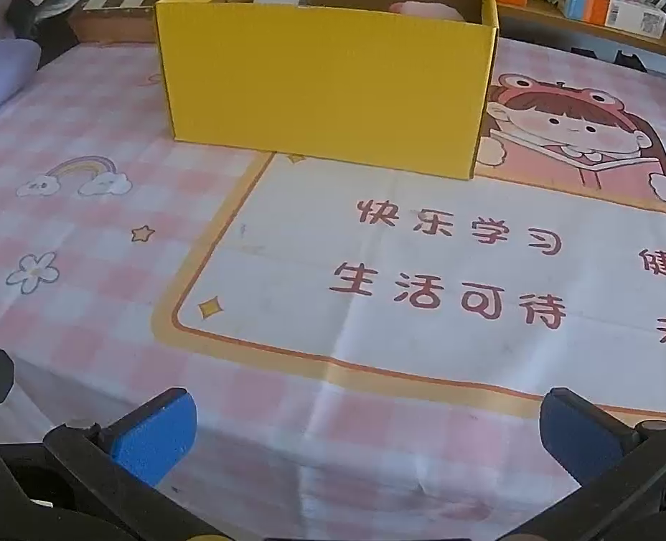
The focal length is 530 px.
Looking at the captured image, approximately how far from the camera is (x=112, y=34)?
0.589 meters

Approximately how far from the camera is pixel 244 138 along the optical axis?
1.311 feet

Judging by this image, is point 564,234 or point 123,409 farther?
point 564,234

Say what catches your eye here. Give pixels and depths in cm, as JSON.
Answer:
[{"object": "counter", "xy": [456, 362], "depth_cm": 26.4}]

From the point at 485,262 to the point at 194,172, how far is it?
219mm

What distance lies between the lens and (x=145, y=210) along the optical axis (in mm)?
354

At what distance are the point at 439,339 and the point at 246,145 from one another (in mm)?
222

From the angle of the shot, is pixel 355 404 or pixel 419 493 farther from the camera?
pixel 355 404

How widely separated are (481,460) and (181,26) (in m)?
0.336

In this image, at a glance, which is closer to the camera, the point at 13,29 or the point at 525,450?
the point at 525,450

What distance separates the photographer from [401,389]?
25.4cm

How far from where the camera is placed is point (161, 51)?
1.190ft

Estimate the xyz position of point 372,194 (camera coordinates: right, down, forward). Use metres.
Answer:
(0.027, -0.052, 0.365)

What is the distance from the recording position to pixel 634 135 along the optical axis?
1.476 ft

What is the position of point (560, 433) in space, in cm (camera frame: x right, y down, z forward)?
(5.4, 3.9, 11.5)

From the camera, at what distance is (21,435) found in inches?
11.76

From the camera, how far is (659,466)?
6.7 cm

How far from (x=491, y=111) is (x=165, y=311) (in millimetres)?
342
